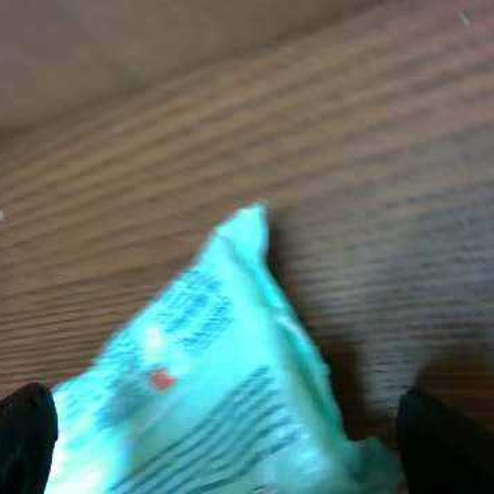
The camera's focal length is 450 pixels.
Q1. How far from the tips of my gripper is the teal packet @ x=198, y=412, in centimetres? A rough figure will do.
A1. 2 cm

